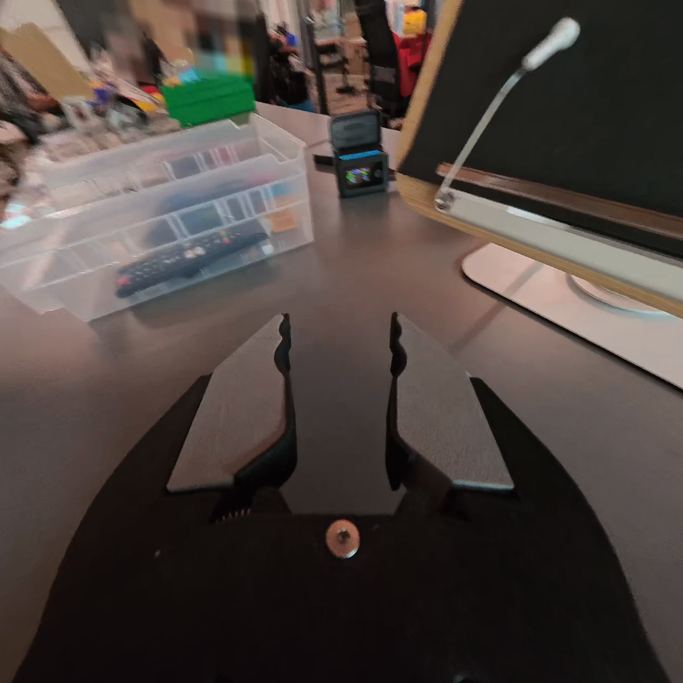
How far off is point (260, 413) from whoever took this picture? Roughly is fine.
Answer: That's 3 inches.
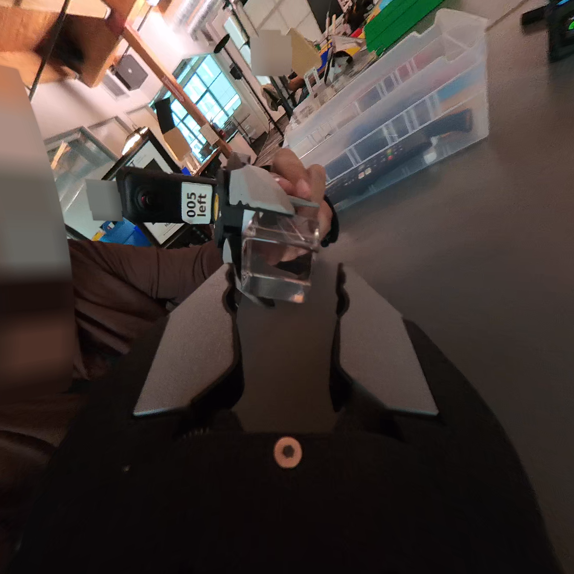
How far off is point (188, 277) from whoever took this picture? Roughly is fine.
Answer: That's 19 inches.
